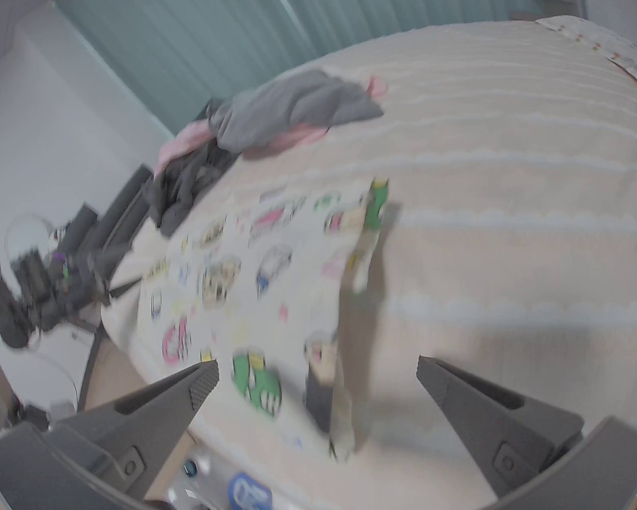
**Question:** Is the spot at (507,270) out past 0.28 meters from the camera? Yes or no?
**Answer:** no

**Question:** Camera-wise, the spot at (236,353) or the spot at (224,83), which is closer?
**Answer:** the spot at (236,353)

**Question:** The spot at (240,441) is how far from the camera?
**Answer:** about 0.129 meters

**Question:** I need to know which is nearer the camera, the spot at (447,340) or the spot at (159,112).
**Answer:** the spot at (447,340)

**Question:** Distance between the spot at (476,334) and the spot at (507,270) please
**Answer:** about 0.050 meters

